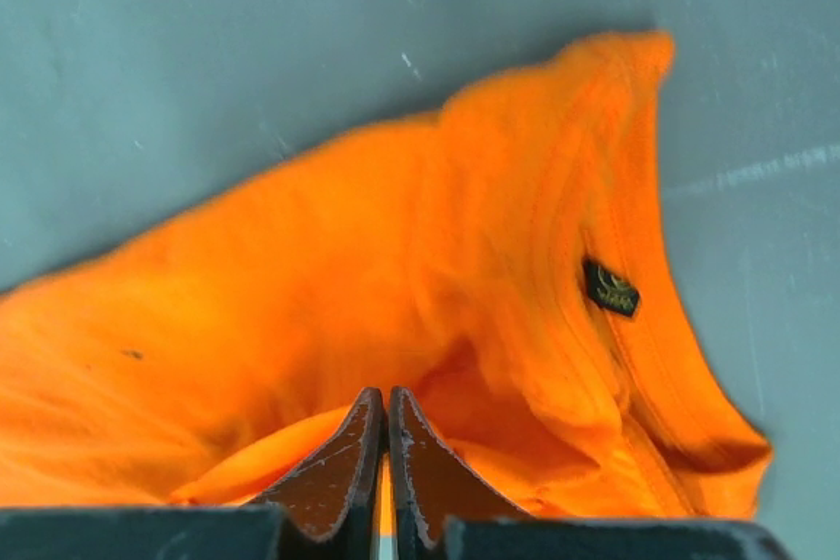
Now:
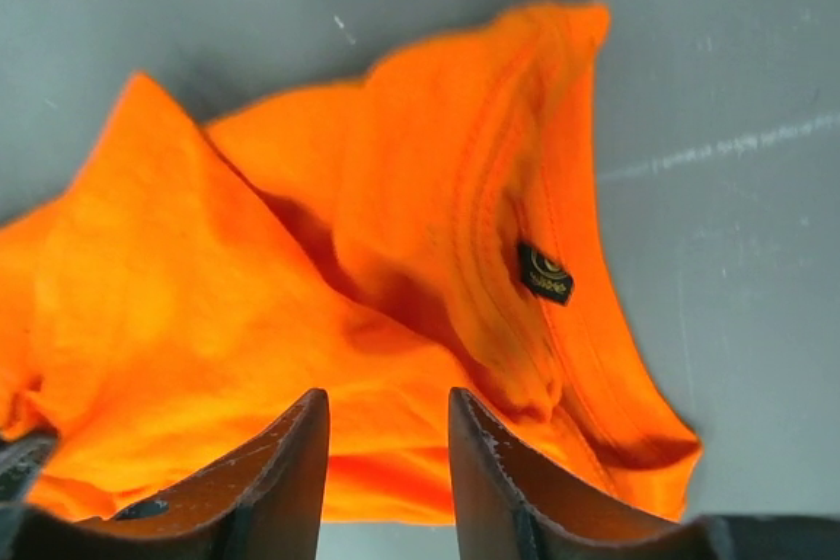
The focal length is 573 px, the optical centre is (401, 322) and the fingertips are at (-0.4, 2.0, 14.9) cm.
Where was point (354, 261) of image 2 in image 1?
[428, 288]
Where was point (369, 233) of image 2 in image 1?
[442, 261]
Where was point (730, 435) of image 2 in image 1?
[800, 439]
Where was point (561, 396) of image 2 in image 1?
[629, 403]
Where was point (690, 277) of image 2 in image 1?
[758, 286]
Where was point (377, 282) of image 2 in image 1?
[450, 308]
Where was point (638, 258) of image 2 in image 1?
[704, 270]
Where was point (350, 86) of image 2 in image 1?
[423, 125]
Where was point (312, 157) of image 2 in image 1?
[386, 194]
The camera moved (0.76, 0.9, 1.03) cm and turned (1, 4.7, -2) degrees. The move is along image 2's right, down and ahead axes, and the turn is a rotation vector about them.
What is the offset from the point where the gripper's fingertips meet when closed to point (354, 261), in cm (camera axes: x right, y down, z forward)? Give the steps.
In image 1: (428, 288)
Lens distortion: small
Without the rotation = (428, 288) rotated by (-1, -4.7, 2) degrees = (382, 298)
Shift in y = 298 - 261 = 37 px
Pixels from centre = 298 - 322 = -24 px
Depth = (focal length * move down - pixels from centre * move ahead) / shift = (573 * 0.9 - (-24) * 1.03) / 37 = (515.7 - (-24.72)) / 37 = 540.42 / 37 = 14.6 cm
Right of the camera = (x - centre x) * depth / focal length = (354 - 401) * 14.6 / 573 = -1.2 cm
Down from the camera = (y - centre y) * depth / focal length = (261 - 322) * 14.6 / 573 = -1.6 cm
Offset = (right, down, depth) - fingertips = (-1.2, -1.6, 14.6) - (-0.4, 2.0, 14.9) = (-0.8, -3.6, -0.3) cm
Would closing now pinch that exact spot? no
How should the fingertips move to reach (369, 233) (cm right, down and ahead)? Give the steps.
In image 1: (442, 261)
Lens distortion: small
Without the rotation = (442, 261) rotated by (-1, -4.7, 2) degrees = (397, 272)
Shift in y = 272 - 233 = 39 px
Pixels from centre = 272 - 322 = -50 px
Depth = (focal length * move down - pixels from centre * move ahead) / shift = (573 * 0.9 - (-50) * 1.03) / 39 = (515.7 - (-51.5)) / 39 = 567.2 / 39 = 14.5 cm
Right of the camera = (x - centre x) * depth / focal length = (369 - 401) * 14.5 / 573 = -0.8 cm
Down from the camera = (y - centre y) * depth / focal length = (233 - 322) * 14.5 / 573 = -2.3 cm
Offset = (right, down, depth) - fingertips = (-0.8, -2.3, 14.5) - (-0.4, 2.0, 14.9) = (-0.4, -4.3, -0.4) cm
Would closing now pinch that exact spot? no
